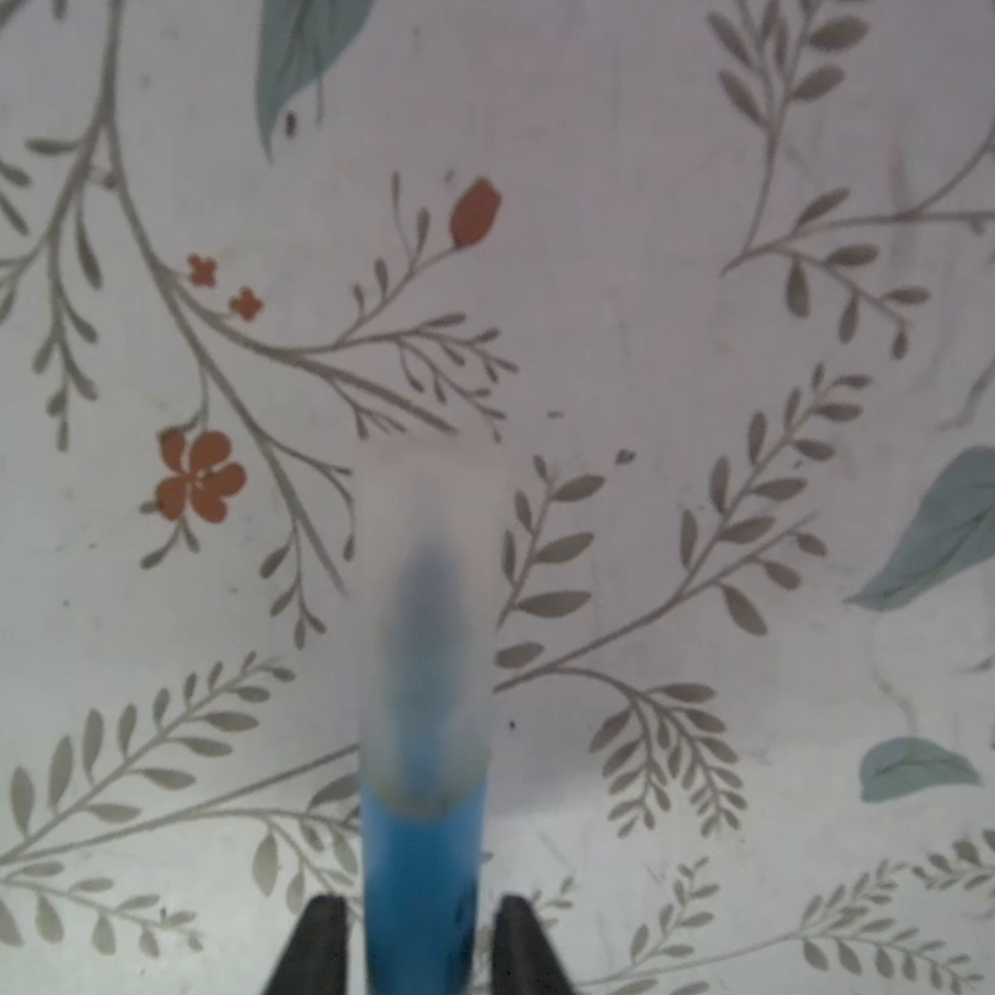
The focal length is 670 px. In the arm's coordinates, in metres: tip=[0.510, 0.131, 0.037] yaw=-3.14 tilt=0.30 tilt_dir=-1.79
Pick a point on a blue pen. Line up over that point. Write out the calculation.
Blue pen: pixel (420, 853)
Spot straight below the gripper: (413, 935)
Offset right in the image ≈ 0.001 m
Offset up in the image ≈ 0.013 m
Image right, in the arm's axes = (cos(yaw), sin(yaw)) = (cos(-3.14), sin(-3.14)) = (-1.000, -0.002)
Image up, in the arm's axes = (-sin(yaw), cos(yaw)) = (0.002, -1.000)
Move = offset right × image right + offset up × image up = 0.001 × (-1.000, -0.002) + 0.013 × (0.002, -1.000) = (-0.001, -0.013) m
Goal = tip + move = (0.510, 0.131) + (-0.001, -0.013) = (0.509, 0.118) m
Length of the move = √((-0.001)² + (-0.013)²) = 0.013 m
Already lined up (within 0.02 m)? 0.013 < 0.02, so yes
